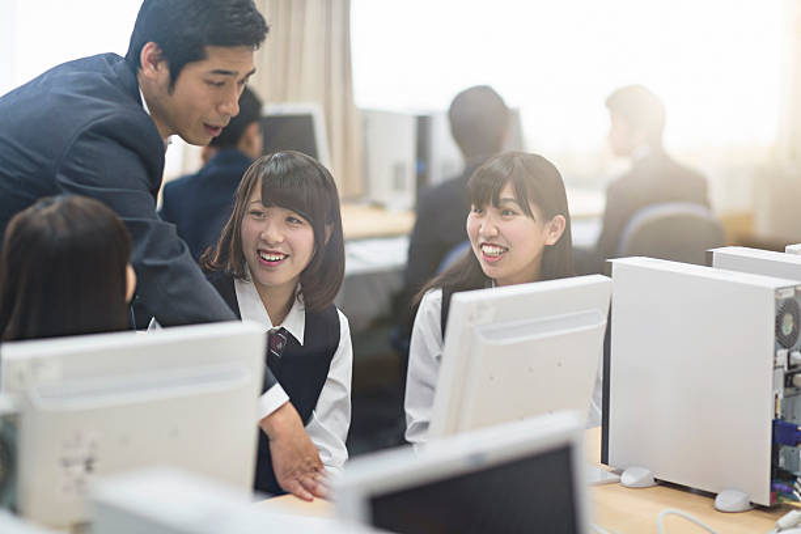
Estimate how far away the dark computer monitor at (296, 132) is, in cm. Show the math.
Edge pixels: (262, 136), (327, 136)
Physical span ≈ 17.3 cm
Span in the image = 327 - 262 = 65 px
Focal length ≈ 1810 px
Distance = focal length * physical span / span in the image = 1810 * 17.3 / 65 = 481.7 cm
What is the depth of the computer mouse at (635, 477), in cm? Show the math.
Edge pixels: (620, 477), (654, 477)
Physical span ≈ 5.6 cm
Span in the image = 654 - 620 = 34 px
Distance = focal length * physical span / span in the image = 1810 * 5.6 / 34 = 298.1 cm
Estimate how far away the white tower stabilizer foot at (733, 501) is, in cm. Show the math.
Edge pixels: (713, 501), (750, 501)
Physical span ≈ 5.8 cm
Span in the image = 750 - 713 = 37 px
Distance = focal length * physical span / span in the image = 1810 * 5.8 / 37 = 283.7 cm
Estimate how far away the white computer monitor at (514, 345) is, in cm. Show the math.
Edge pixels: (435, 366), (601, 366)
Physical span ≈ 23.6 cm
Span in the image = 601 - 435 = 166 px
Distance = focal length * physical span / span in the image = 1810 * 23.6 / 166 = 257.3 cm
